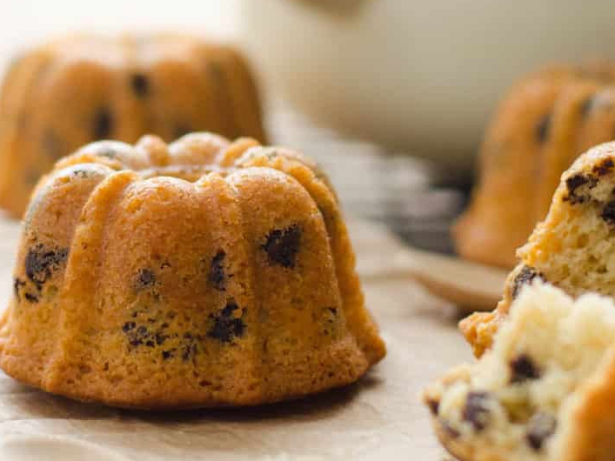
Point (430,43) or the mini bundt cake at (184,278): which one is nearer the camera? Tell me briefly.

the mini bundt cake at (184,278)

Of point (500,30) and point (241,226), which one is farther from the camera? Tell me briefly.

My answer is point (500,30).

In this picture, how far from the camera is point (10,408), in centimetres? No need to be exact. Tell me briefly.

Approximately 60 cm.

